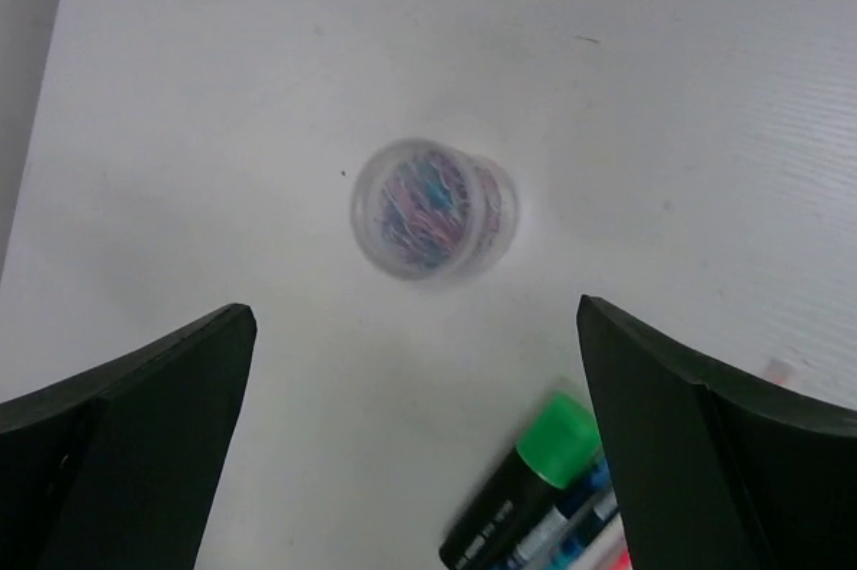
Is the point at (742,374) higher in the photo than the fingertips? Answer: no
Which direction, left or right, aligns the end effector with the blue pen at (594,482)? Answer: right
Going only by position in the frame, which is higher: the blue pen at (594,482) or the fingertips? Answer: the fingertips
